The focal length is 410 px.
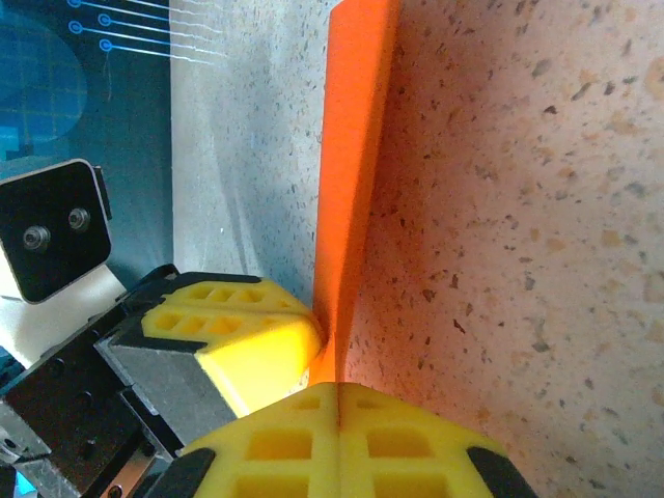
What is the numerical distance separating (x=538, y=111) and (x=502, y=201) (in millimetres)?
18

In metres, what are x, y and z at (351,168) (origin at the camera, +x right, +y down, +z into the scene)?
(0.005, -0.025, 0.118)

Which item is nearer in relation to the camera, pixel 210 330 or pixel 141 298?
pixel 210 330

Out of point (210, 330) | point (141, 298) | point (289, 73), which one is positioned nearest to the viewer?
point (210, 330)

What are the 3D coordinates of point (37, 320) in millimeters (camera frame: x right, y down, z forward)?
(-107, 24, 146)

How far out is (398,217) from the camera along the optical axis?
0.368 feet

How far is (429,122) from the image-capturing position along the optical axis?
0.328 feet

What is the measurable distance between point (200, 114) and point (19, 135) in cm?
42.3

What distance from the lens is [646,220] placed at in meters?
0.06

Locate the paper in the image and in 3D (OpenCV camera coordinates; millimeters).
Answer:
[352, 145], at (5, -31, 118)

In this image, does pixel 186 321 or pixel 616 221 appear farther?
pixel 186 321

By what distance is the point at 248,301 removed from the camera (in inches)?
6.23

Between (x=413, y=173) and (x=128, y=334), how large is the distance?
0.355ft

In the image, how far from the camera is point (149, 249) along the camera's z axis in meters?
0.71

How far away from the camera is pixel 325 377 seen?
135 millimetres

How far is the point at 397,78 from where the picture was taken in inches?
4.35

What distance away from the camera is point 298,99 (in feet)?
0.57

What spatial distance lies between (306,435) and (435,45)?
3.56 inches
